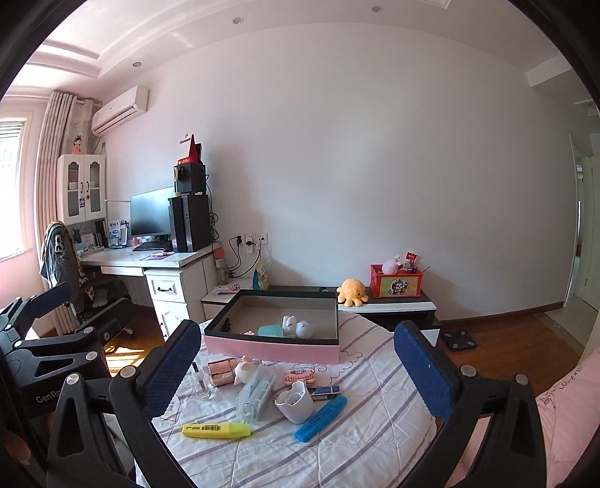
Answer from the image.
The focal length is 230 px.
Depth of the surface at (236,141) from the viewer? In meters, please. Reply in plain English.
From the lens, the surface at (236,141) is about 1.52 m away.
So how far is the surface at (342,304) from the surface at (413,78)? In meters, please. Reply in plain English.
The estimated distance from the surface at (413,78) to the surface at (342,304) is 1.78 m.
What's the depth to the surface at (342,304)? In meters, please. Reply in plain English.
The distance between the lens and the surface at (342,304) is 1.36 m.
